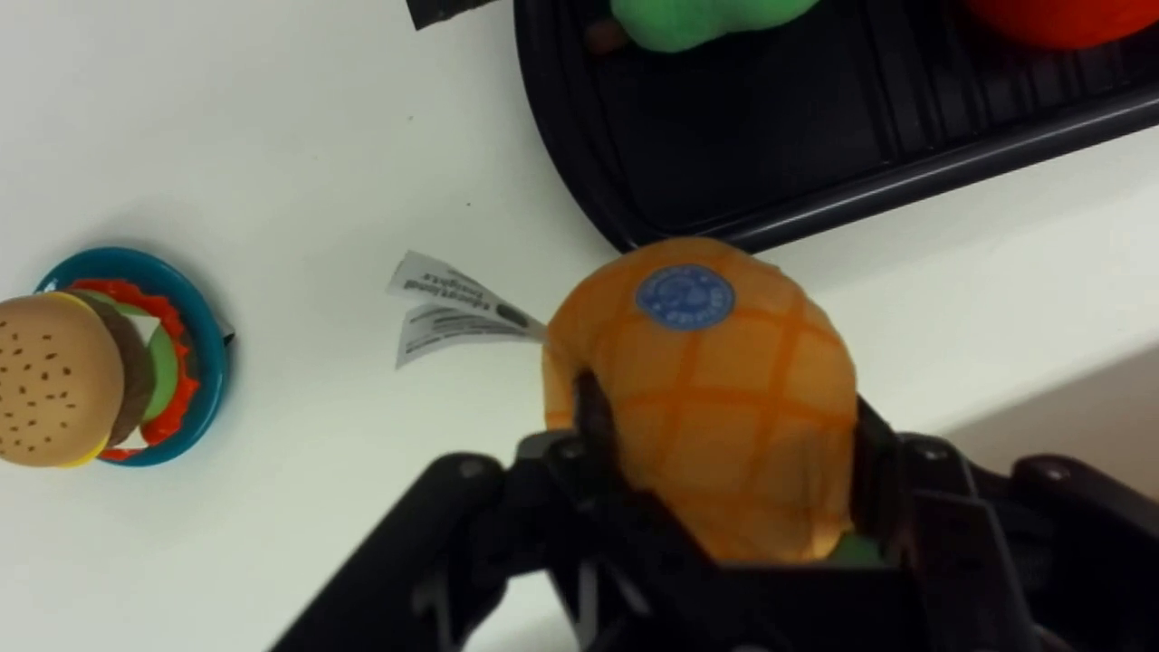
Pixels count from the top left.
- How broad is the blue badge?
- 0.022 m
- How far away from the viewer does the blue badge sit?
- 0.152 m
